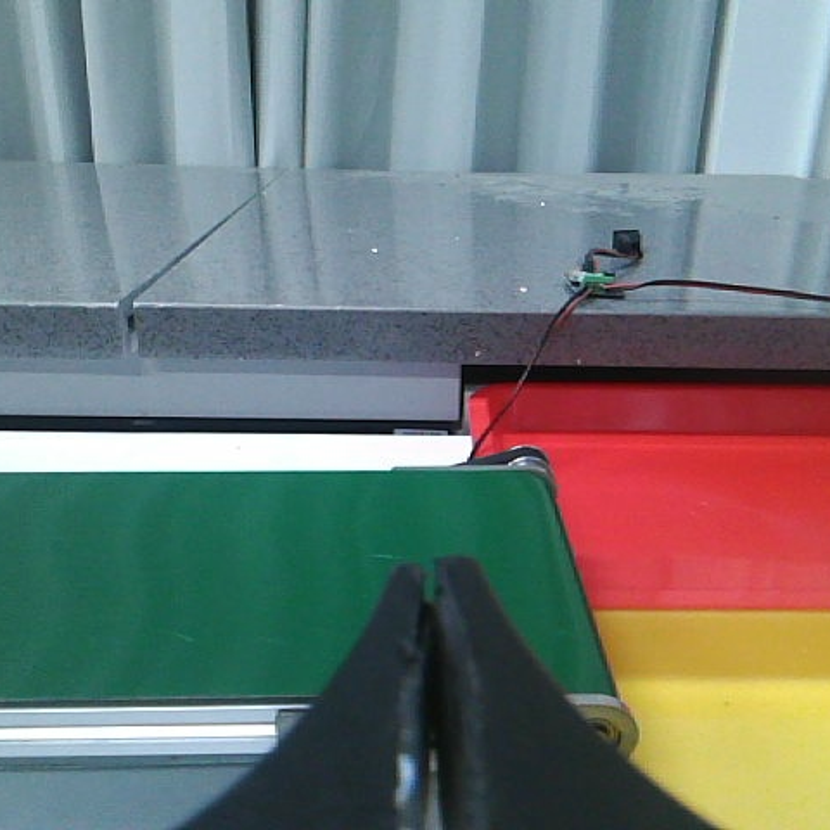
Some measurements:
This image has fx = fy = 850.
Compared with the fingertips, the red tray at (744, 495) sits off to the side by 187 millimeters right.
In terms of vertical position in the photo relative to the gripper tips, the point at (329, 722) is further down.
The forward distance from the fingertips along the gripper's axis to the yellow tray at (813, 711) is 194 millimeters.
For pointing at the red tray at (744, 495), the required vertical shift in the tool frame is down.
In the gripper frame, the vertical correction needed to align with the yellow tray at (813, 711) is 179 millimeters down.
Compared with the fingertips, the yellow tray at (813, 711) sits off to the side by 156 millimeters right.
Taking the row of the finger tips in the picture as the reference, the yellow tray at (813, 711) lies below it.
